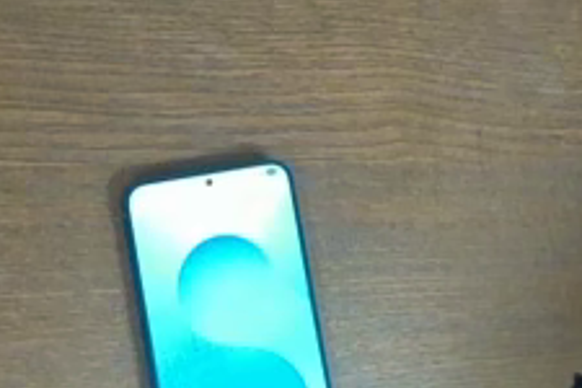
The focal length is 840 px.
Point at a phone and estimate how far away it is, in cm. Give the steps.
Position in the image: (218, 241)
Edge pixels: (153, 377), (321, 349)
Apparent span = √((321 - 153)² + (377 - 349)²) = 170 px
Actual span ≈ 7.4 cm
Distance = focal length × actual span / apparent span = 840 × 7.4 / 170 = 36.6 cm
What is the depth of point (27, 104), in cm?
35.3
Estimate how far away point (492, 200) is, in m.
0.407
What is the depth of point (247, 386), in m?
0.350
